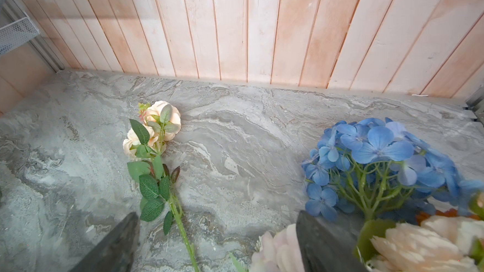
**Question:** Hit the broad green leaf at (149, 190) sideways toward the farthest side edge of the frame. Which way is that, right or left?
**Answer:** Right

**Question:** In standard image coordinates, is the x value of the broad green leaf greater than half the image width?
**Answer:** No

